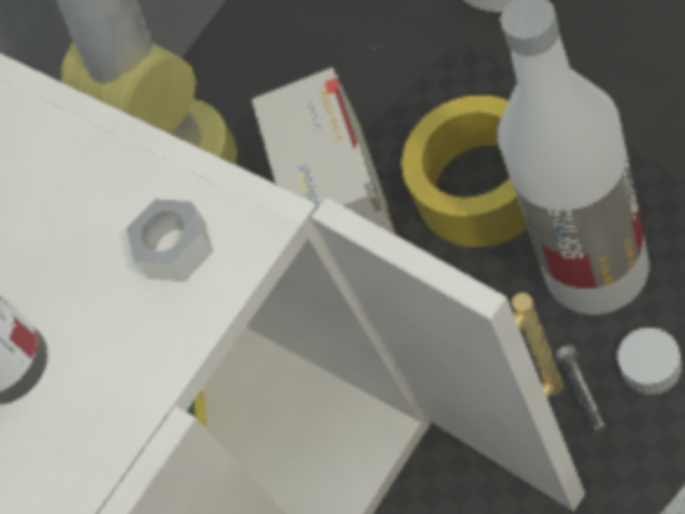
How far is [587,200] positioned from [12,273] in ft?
1.15

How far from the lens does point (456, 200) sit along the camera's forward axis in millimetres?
1029

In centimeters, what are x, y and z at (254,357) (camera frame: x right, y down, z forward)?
(-6.5, 7.4, 105.3)

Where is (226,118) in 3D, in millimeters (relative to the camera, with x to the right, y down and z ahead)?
(-98, -117, 1188)

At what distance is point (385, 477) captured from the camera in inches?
38.55

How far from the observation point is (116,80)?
3.395 ft

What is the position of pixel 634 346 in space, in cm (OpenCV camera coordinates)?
(20.1, 6.1, 96.9)

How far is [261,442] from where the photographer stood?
1.02 metres

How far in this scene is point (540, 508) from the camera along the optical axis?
3.127 ft

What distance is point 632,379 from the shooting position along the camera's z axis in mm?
958

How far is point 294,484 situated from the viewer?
996mm

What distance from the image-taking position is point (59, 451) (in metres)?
0.73

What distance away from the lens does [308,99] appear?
1.07 meters
